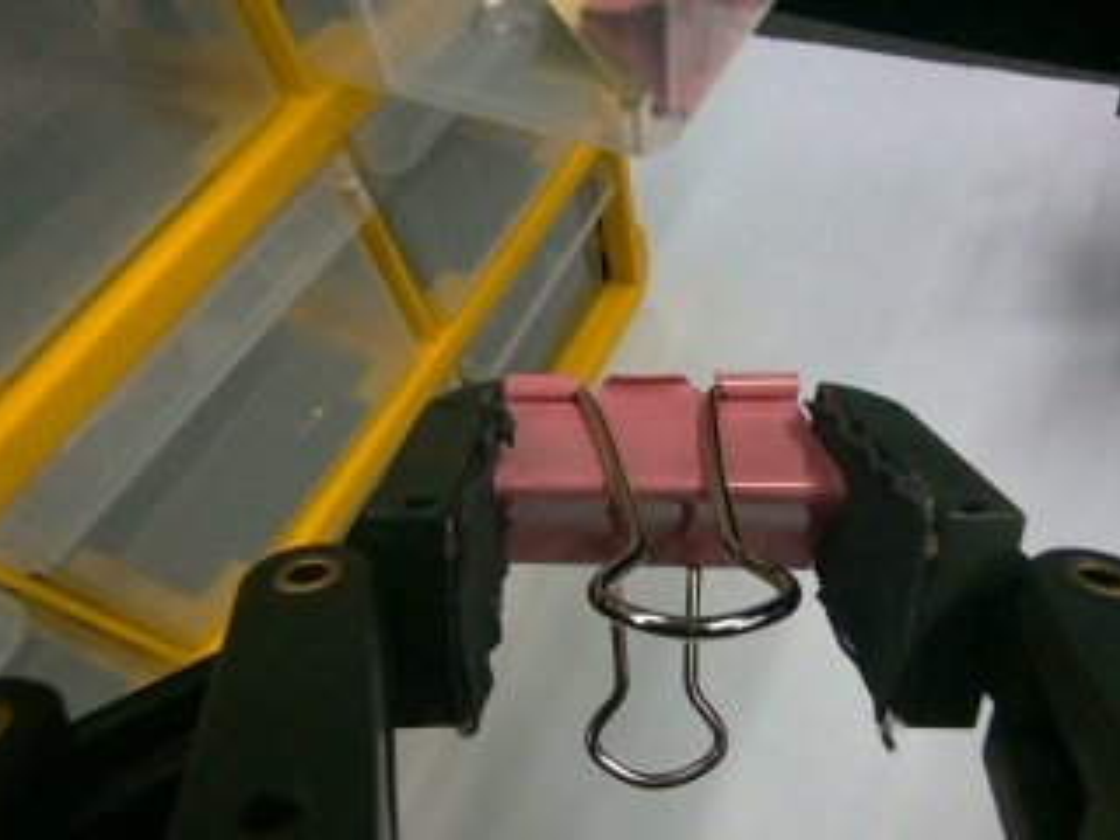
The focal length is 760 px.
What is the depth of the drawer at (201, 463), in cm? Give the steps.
Physical size: about 10.9 cm
Opposite edges: (87, 597), (369, 267)
Apparent size = sqrt((369 - 87)^2 + (597 - 267)^2) = 434 px
Distance from the camera = focal length * physical size / apparent size = 760 * 10.9 / 434 = 19.1 cm
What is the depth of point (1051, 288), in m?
0.381
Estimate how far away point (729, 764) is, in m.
0.286
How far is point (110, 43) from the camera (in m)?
0.141
